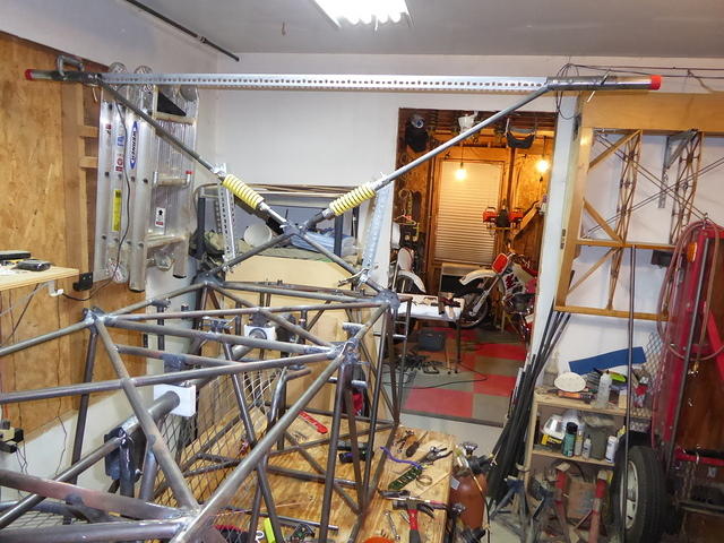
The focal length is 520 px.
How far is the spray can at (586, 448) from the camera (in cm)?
336.7
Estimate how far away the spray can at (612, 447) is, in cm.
293.9
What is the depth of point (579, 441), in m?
3.363
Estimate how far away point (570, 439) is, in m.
2.949
